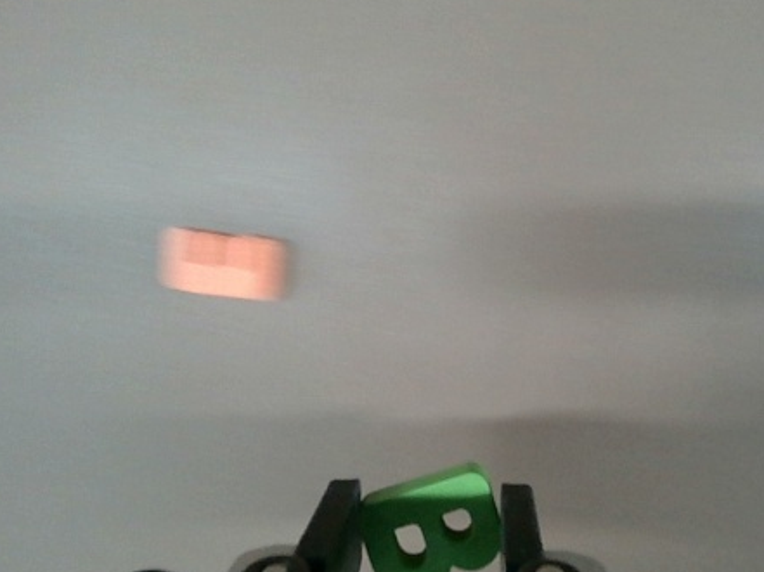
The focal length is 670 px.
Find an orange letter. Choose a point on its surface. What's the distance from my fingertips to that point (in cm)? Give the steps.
Where the fingertips would meet: pixel (429, 540), depth ≈ 16.4 cm
Orange letter: pixel (226, 262), depth ≈ 21.0 cm
Ahead = object depth - fingertip depth = 21.0 - 16.4 = 4.6 cm
Right of the fingertips ≈ -6.7 cm
Down from the fingertips ≈ -7.0 cm
Total distance = sqrt(ahead^2 + right^2 + down^2) = sqrt(4.6^2 + (-6.7)^2 + (-7.0)^2) = 10.7 cm
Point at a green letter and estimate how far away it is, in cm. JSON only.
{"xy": [428, 529], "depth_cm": 15.5}
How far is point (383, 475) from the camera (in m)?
0.221
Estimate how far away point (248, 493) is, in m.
0.224
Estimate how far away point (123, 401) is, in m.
0.224
